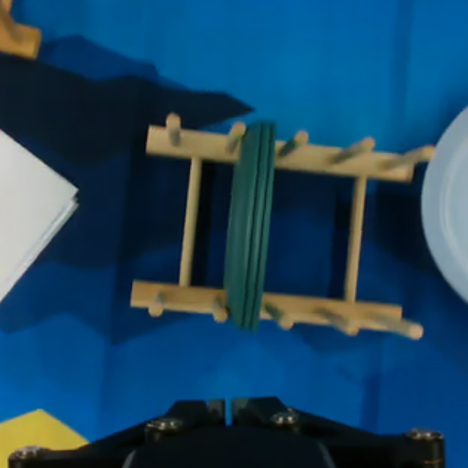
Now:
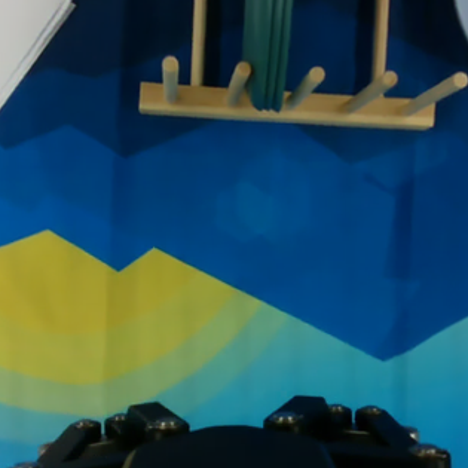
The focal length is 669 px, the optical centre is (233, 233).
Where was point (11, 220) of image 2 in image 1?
[7, 400]
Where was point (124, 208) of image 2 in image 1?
[110, 392]
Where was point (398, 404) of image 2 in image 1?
out of view
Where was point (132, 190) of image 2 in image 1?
[120, 376]
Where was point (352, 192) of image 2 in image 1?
[322, 384]
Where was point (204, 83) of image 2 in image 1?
[191, 284]
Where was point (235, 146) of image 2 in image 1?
[216, 338]
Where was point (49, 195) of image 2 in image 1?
[43, 378]
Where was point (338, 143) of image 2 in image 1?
[311, 338]
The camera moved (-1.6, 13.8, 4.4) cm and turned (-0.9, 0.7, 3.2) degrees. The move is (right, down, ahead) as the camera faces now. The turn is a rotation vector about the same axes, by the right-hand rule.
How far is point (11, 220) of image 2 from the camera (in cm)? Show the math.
Same point in image 1: (7, 400)
Lens distortion: small
With the camera's turn undone = (7, 400) rotated by (0.9, -0.7, -3.2) degrees = (8, 402)
Disparity in y = 402 - 220 = 182 px
Pixels from centre = 402 - 233 = 169 px
Depth = (focal length · move down - pixels from centre · move ahead) / disparity = (669 · 13.8 - 169 · 4.4) / 182 = (9232.2 - 743.6) / 182 = 8488.6 / 182 = 46.6 cm
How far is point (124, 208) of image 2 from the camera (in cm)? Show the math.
Same point in image 1: (110, 392)
Lens distortion: small
With the camera's turn undone = (110, 392) rotated by (0.9, -0.7, -3.2) degrees = (111, 388)
Disparity in y = 388 - 208 = 180 px
Pixels from centre = 388 - 233 = 155 px
Depth = (focal length · move down - pixels from centre · move ahead) / disparity = (669 · 13.8 - 155 · 4.4) / 180 = (9232.2 - 682) / 180 = 8550.2 / 180 = 47.5 cm
